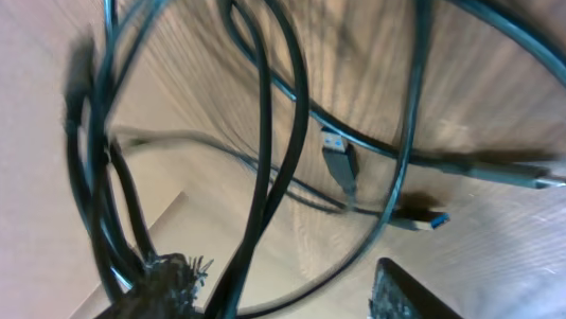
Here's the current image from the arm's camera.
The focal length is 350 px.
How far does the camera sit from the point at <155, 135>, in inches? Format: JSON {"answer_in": 18.3}
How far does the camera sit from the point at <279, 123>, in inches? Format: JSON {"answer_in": 8.1}
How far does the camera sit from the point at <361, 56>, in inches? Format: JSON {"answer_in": 4.8}
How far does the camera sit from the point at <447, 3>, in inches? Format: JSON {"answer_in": 3.5}
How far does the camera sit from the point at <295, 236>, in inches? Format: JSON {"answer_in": 18.7}
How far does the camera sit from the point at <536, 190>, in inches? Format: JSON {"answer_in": 4.9}
